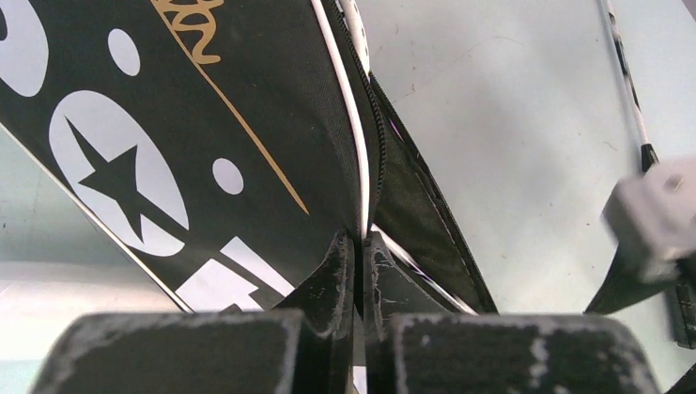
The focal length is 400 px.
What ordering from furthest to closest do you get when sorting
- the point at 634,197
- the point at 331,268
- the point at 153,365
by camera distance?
1. the point at 634,197
2. the point at 331,268
3. the point at 153,365

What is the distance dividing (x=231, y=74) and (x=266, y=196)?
0.051 meters

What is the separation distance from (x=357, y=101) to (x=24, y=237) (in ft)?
1.060

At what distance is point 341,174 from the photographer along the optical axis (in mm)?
142

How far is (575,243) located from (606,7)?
0.273 meters

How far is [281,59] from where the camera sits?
0.138 meters

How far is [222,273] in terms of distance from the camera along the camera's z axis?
21.2 centimetres

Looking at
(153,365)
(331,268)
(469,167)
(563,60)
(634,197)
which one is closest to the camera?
(153,365)

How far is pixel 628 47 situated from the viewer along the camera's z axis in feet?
1.445

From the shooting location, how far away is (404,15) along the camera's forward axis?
39.7 centimetres

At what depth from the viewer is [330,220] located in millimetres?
158

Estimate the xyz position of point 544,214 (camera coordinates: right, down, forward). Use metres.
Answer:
(0.197, 0.018, 0.395)

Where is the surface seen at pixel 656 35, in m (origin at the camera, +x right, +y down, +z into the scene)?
(0.360, -0.189, 0.449)

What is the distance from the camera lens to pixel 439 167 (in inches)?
15.07

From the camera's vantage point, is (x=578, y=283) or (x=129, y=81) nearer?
(x=129, y=81)

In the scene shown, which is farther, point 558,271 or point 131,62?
point 558,271

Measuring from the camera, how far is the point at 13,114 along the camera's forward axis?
215 millimetres

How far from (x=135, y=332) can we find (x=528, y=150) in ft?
1.386

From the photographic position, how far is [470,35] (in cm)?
40.7

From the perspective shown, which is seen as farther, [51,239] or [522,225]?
[522,225]

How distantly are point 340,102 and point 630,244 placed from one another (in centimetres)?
14.9

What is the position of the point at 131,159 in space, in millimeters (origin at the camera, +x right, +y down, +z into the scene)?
(-105, -18, 201)

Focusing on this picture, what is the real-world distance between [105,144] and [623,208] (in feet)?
0.812
